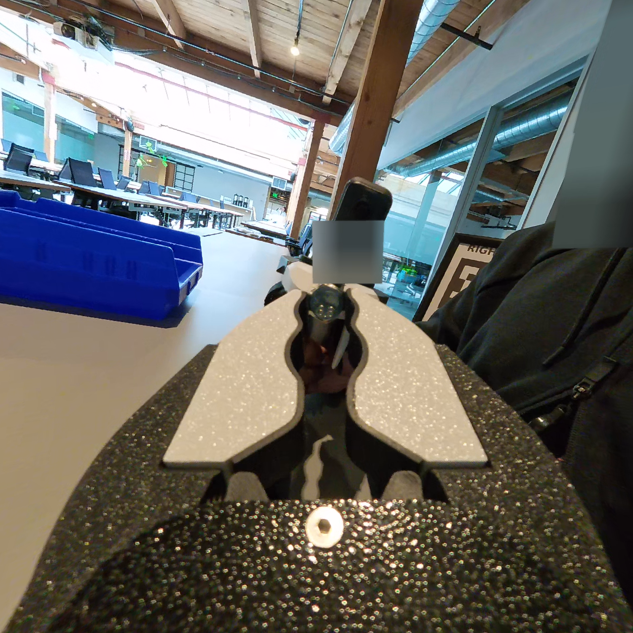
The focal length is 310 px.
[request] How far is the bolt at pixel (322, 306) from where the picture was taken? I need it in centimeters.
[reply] 13.6 centimeters from the camera.
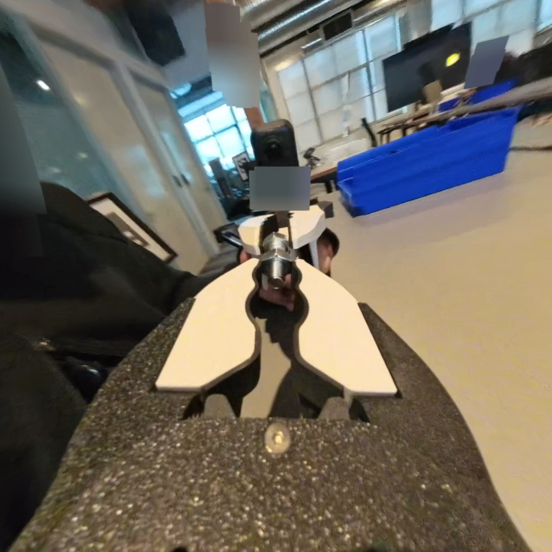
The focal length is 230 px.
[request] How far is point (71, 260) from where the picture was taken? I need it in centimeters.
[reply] 25.1 centimeters from the camera.
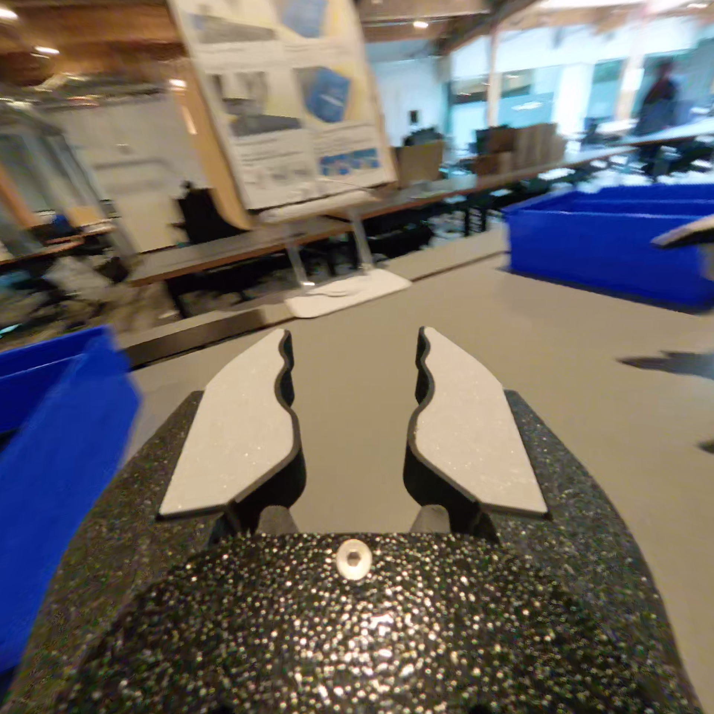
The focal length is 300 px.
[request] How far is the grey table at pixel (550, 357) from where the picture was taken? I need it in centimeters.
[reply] 32.8 centimeters from the camera.
